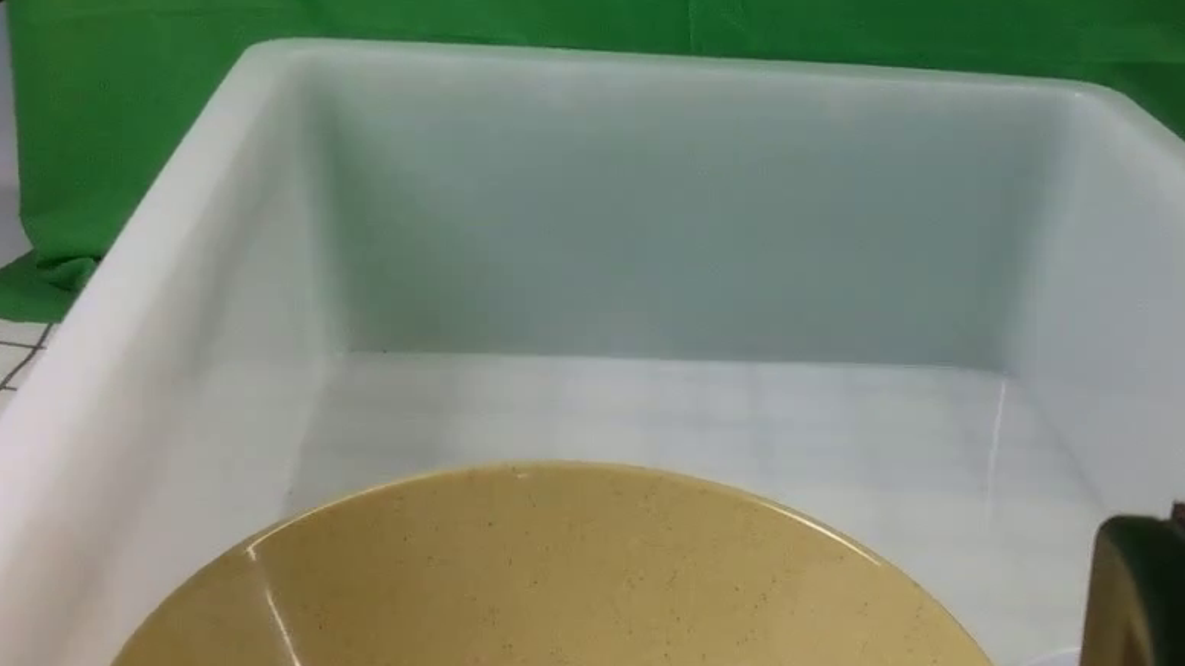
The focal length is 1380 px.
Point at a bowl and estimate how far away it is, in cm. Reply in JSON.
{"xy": [547, 648], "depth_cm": 40.6}
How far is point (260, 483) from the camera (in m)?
0.515
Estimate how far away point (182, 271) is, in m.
0.427
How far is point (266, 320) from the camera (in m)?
0.540
